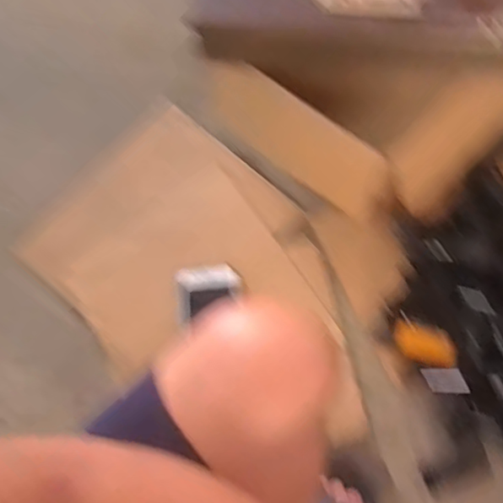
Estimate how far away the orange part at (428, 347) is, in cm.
72.9
